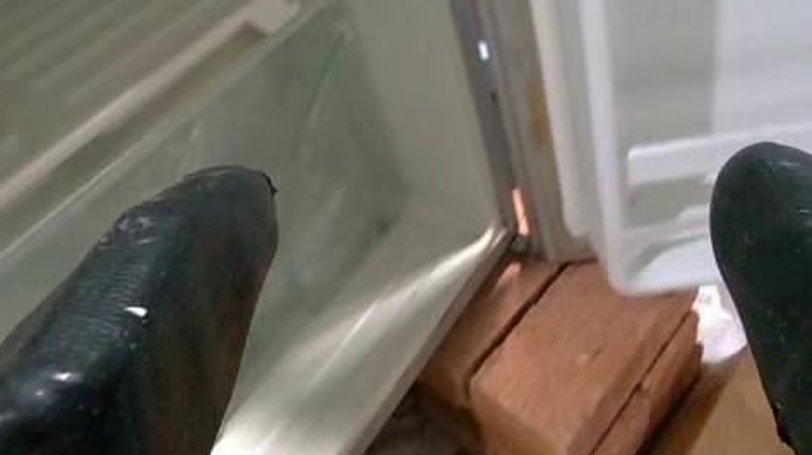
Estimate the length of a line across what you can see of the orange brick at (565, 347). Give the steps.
Physical size ≈ 10.7 cm
Edge pixels: (522, 318), (631, 392)
Apparent size = √((631 - 522)² + (392 - 318)²) = 132 px
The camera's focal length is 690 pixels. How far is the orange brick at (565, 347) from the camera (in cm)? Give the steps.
Depth = focal length · physical size / apparent size = 690 · 10.7 / 132 = 55.9 cm
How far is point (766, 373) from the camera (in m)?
0.09
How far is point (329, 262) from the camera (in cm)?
56.9
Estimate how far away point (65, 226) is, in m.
0.36
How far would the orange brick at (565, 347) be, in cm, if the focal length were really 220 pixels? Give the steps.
Depth = focal length · physical size / apparent size = 220 · 10.7 / 132 = 17.8 cm
